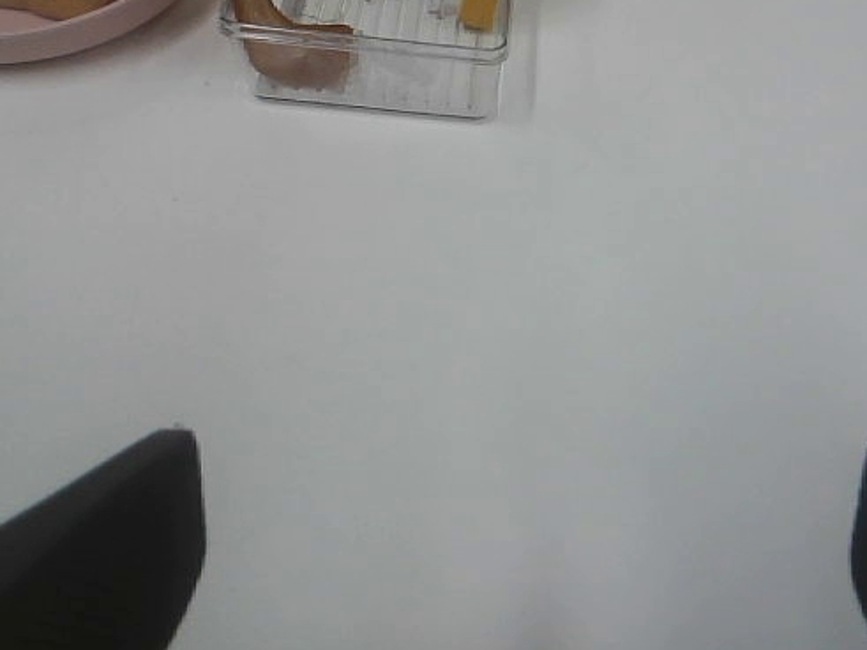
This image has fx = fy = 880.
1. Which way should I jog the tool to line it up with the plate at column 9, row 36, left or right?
From the hand's current position, the plate at column 9, row 36 is to the left.
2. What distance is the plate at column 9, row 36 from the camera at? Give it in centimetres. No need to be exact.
From the viewpoint of this photo, the plate at column 9, row 36 is 41 centimeters away.
